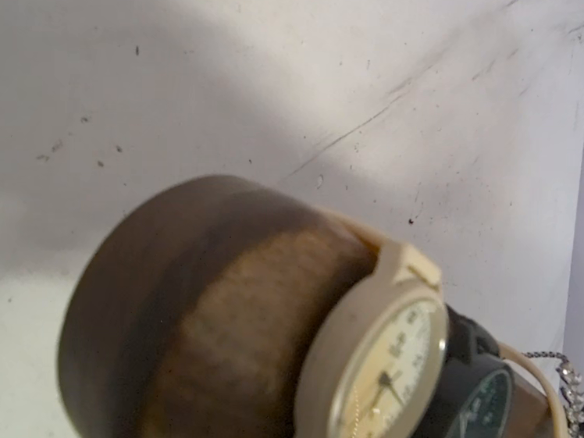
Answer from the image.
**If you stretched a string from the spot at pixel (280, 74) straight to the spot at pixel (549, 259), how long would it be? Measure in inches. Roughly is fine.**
18

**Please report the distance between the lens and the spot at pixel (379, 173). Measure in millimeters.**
274

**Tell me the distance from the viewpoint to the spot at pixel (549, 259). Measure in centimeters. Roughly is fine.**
57

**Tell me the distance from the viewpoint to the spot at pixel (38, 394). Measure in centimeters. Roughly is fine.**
13

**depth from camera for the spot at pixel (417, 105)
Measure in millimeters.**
301

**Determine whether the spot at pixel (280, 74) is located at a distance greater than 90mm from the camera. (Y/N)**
Y

